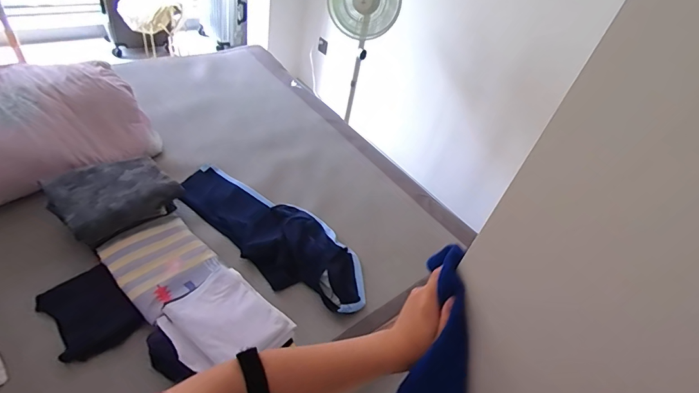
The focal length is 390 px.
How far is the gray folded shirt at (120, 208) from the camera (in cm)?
122.8
